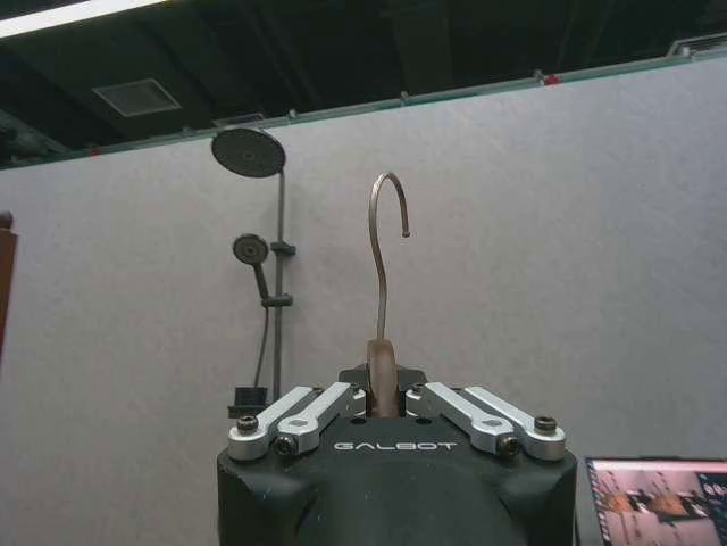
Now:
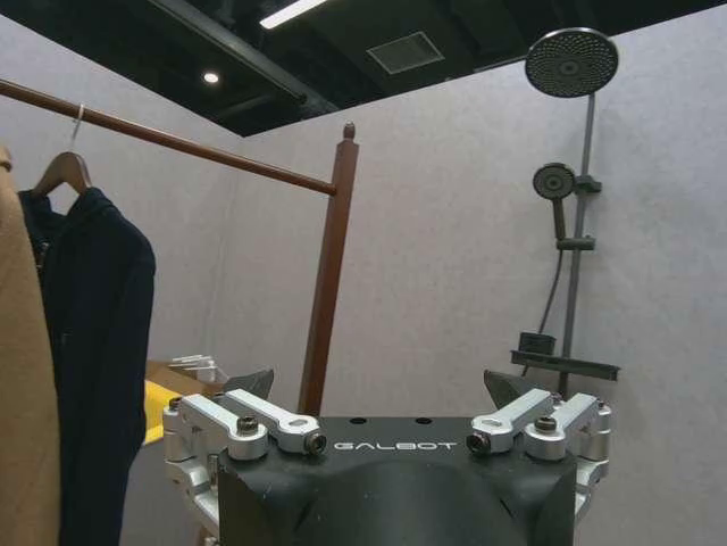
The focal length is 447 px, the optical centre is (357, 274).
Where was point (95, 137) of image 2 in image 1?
out of view
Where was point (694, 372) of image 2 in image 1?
[563, 405]
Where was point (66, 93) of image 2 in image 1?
out of view
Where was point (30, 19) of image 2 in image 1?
out of view
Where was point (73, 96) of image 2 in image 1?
out of view
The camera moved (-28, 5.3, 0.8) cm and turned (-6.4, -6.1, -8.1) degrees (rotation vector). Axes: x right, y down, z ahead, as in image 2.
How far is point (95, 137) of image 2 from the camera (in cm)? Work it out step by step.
In image 1: out of view, so can't triangulate
Depth ~ 216.8 cm
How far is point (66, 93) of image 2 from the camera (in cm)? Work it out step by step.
In image 1: out of view, so can't triangulate
Depth ~ 205.5 cm
